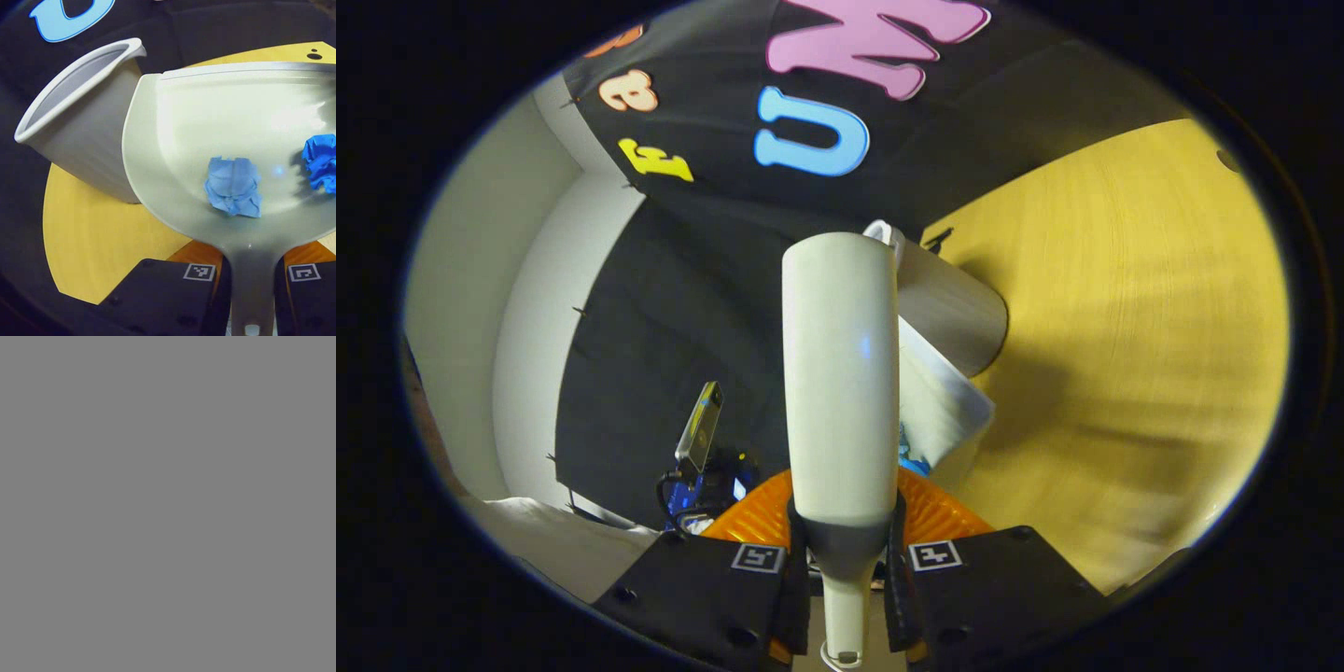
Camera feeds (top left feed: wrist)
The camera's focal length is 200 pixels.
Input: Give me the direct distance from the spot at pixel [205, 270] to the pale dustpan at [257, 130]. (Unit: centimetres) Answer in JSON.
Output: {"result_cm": 11.3}
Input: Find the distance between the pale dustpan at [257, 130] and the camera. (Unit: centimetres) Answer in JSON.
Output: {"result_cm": 13.2}
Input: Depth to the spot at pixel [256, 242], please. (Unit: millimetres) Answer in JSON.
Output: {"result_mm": 99}
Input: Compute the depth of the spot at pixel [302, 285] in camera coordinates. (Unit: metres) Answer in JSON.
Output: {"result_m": 0.052}
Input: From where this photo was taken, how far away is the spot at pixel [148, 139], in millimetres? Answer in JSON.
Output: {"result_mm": 155}
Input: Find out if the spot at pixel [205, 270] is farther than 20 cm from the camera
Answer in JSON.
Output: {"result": false}
